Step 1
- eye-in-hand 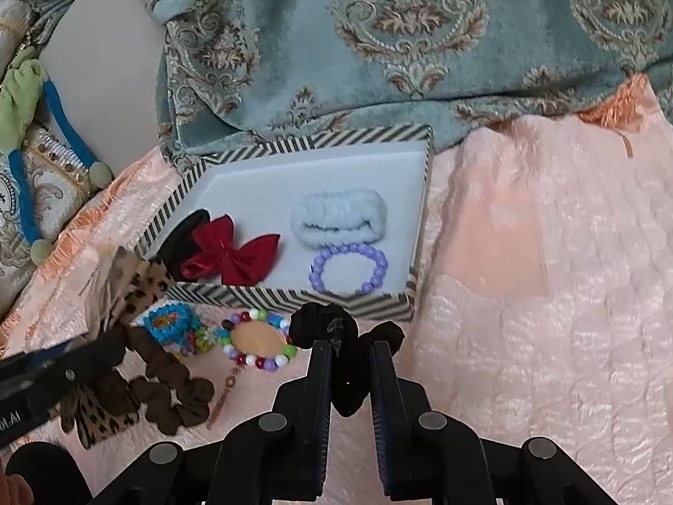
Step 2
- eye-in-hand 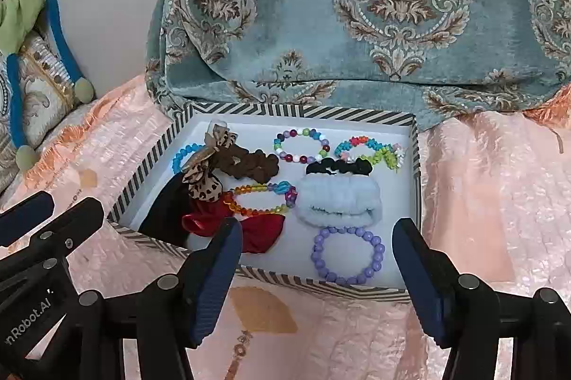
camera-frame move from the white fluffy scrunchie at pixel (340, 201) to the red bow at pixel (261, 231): 7.5 centimeters to the left, 3.1 centimeters down and 0.4 centimeters forward
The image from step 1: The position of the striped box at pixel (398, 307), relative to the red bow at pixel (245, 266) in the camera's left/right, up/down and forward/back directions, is 12.9 centimeters to the right, 2.8 centimeters down and 7.9 centimeters back.
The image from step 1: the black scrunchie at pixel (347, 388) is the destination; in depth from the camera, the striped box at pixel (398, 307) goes closer
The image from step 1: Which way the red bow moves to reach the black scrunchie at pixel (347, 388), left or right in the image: right.
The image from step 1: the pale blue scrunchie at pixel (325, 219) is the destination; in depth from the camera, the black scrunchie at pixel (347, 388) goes farther
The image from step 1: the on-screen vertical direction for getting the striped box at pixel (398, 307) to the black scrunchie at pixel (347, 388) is down
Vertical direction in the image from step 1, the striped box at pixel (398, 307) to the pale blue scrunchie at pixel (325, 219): up.
